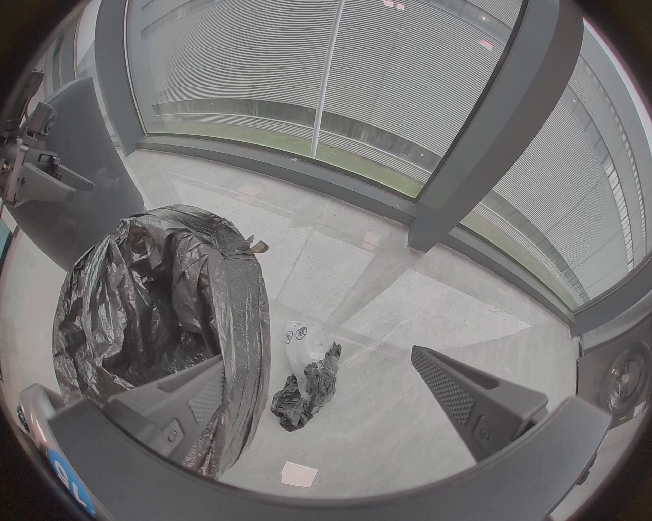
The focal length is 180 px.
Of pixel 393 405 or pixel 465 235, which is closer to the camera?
pixel 393 405

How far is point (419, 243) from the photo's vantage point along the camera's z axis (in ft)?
1.527

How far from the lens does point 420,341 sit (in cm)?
35.3

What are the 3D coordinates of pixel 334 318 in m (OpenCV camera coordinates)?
(0.018, 0.120, 0.352)

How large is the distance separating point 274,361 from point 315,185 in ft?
1.577

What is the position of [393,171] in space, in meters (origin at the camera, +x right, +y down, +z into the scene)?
(0.200, -0.263, 0.471)

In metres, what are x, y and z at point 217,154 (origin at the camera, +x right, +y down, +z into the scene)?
(-0.398, -0.389, 0.521)

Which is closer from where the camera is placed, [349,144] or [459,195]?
[459,195]

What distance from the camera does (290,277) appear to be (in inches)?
14.94

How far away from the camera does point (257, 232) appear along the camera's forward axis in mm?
421

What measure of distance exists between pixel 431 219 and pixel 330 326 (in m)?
0.357

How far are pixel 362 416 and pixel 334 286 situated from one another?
0.273 m

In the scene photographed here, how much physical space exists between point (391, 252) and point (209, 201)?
54.3cm

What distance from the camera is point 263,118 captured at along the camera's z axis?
0.465m

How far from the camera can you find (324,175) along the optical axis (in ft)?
1.673

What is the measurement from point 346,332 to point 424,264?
0.989ft

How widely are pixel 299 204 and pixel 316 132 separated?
0.754 feet

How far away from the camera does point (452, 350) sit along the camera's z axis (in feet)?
1.140

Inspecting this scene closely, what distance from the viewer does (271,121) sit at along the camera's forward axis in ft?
1.534

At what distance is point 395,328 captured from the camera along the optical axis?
1.184ft

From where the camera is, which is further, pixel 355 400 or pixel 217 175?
pixel 217 175
